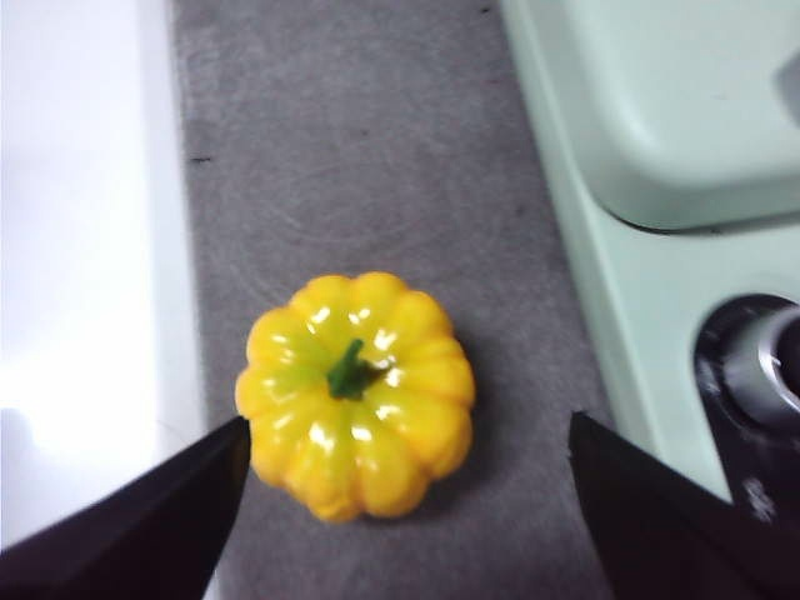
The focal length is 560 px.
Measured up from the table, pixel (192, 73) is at 0 centimetres.
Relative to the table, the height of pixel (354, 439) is 5 centimetres.
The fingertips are 10 centimetres off the table.
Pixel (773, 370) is 8 centimetres above the table.
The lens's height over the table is 22 centimetres.
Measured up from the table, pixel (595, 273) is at 5 centimetres.
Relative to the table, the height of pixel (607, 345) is 5 centimetres.
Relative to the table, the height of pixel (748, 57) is 9 centimetres.
